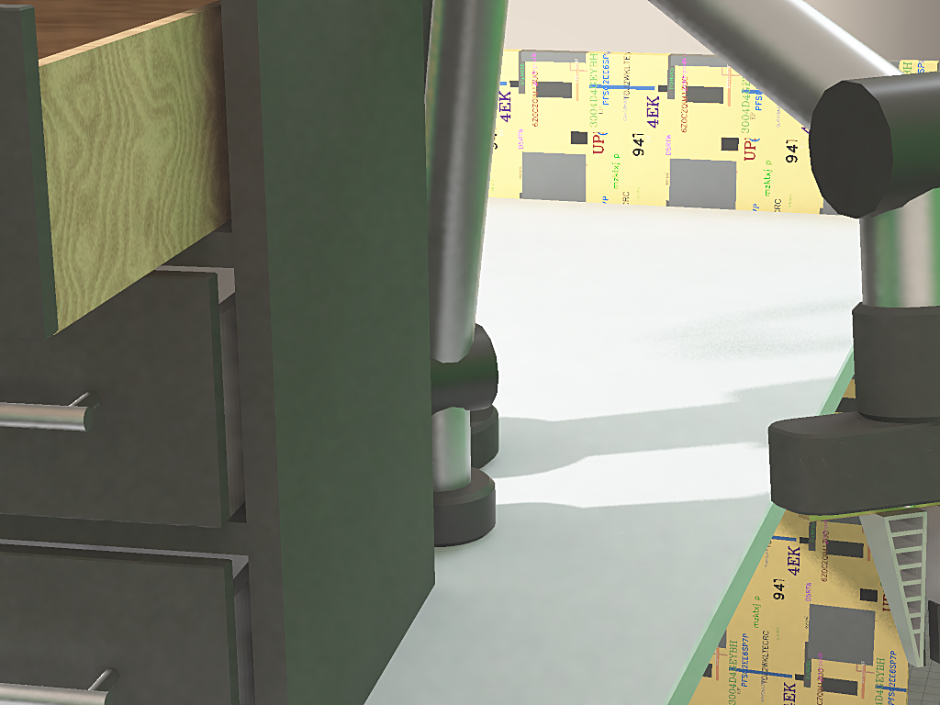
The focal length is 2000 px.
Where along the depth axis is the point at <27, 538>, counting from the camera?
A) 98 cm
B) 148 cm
A
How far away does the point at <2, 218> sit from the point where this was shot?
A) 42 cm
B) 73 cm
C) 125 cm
B
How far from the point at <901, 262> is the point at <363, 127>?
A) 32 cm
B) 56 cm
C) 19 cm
A
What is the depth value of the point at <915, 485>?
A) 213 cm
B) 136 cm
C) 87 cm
C
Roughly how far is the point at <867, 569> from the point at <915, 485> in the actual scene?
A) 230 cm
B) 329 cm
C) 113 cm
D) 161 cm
D
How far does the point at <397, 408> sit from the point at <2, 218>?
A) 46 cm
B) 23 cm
A
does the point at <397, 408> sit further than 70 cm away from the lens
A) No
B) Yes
B
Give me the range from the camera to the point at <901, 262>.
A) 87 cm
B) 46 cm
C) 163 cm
A
